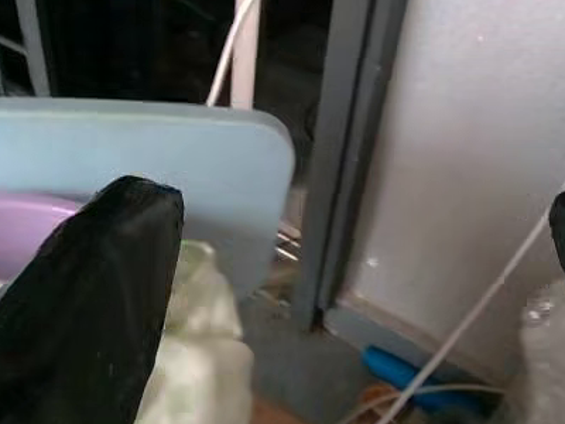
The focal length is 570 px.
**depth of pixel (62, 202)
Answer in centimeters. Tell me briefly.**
The camera is separated from pixel (62, 202) by 45cm.

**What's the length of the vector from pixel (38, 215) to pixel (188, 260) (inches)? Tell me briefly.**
The segment joining pixel (38, 215) and pixel (188, 260) has a length of 7in.

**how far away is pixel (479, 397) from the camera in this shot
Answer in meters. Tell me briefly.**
The camera is separated from pixel (479, 397) by 0.92m.

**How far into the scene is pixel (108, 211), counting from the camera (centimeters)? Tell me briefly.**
Pixel (108, 211) has a depth from the camera of 8cm.

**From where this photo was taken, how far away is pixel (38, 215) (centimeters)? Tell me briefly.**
The camera is separated from pixel (38, 215) by 44cm.

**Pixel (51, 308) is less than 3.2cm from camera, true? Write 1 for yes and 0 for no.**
0

